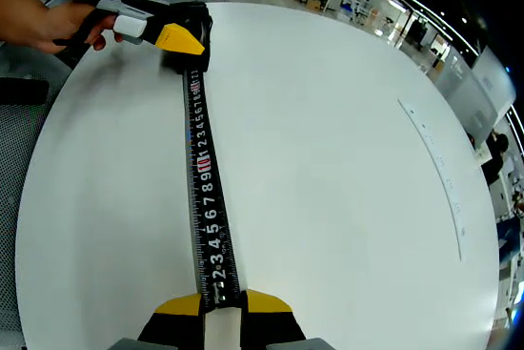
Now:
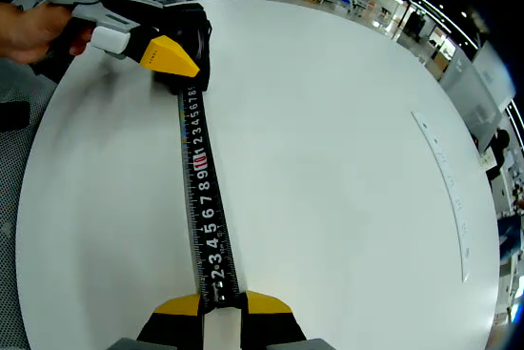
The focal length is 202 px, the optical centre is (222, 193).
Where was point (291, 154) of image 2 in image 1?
[275, 119]
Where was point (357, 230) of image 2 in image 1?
[340, 183]
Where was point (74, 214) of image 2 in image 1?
[81, 167]
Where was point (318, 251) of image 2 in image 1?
[302, 197]
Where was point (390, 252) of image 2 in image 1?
[376, 209]
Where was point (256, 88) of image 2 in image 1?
[247, 71]
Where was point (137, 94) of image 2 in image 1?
[145, 76]
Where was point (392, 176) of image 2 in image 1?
[373, 145]
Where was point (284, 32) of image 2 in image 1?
[276, 31]
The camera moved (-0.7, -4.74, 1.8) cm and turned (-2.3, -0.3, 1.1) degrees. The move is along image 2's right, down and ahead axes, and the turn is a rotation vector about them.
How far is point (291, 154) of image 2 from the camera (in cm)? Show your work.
Same point in image 1: (275, 119)
Lens distortion: too large to triangulate
Depth by eye ≈ 15.9 cm
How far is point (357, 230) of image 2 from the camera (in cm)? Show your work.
Same point in image 1: (340, 183)
Lens distortion: too large to triangulate
Depth by eye ≈ 13.8 cm
